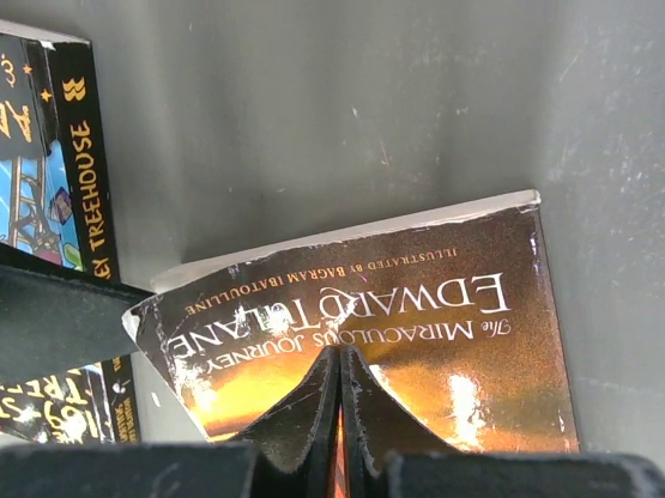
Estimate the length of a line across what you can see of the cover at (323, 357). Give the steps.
Physical size ≈ 12.7 cm
Edges: (168, 382), (556, 320)
Size in pixels = √((556 - 168)² + (382 - 320)²) = 393 px
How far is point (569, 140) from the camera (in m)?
0.112
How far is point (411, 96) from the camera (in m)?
0.120
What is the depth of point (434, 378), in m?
0.140
